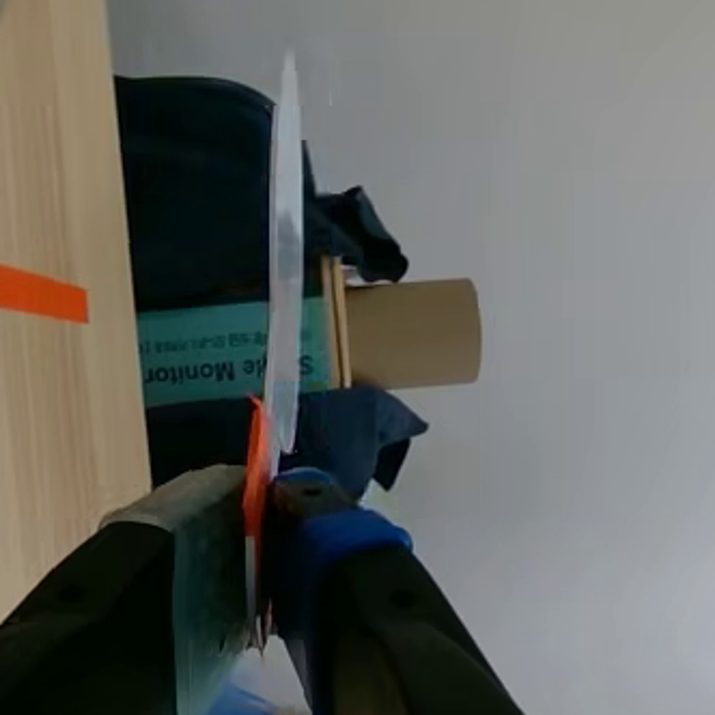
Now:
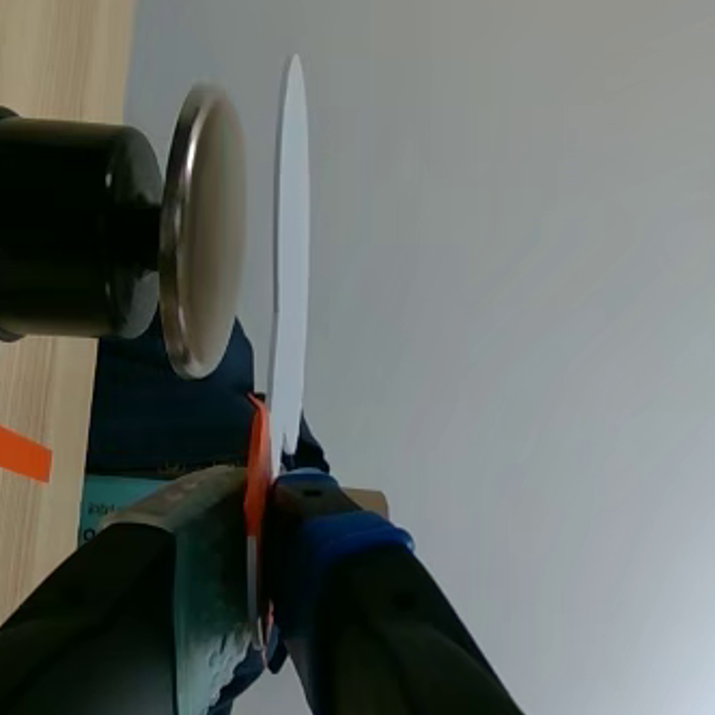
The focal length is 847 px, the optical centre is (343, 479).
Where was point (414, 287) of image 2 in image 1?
[496, 40]
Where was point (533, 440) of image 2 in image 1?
[657, 197]
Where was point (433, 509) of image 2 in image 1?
[554, 294]
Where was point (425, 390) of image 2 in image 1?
[526, 161]
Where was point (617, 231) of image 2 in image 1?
out of view
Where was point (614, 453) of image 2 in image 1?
out of view
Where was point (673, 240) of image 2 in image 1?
out of view
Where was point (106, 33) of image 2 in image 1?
out of view
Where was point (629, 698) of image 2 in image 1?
out of view
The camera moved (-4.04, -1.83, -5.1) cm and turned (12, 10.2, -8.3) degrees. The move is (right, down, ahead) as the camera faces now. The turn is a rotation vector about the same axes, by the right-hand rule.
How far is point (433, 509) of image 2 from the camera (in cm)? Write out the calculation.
Same point in image 1: (554, 294)
Lens distortion: small
With the camera's turn undone = (554, 294) rotated by (-12, -10.2, 8.3) degrees = (407, 497)
Shift in x = 407 - 433 = -26 px
Pixels from centre = 407 - 343 = 64 px
Depth = (focal length * move right - pixels from centre * move ahead) / shift = (847 * (-4.04) - 64 * (-5.1)) / (-26) = (-3421.88 - (-326.4)) / (-26) = -3095.48 / (-26) = 119.1 cm
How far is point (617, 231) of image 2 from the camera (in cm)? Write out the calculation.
Same point in image 1: out of view, so can't triangulate
Depth ≈ 98.5 cm
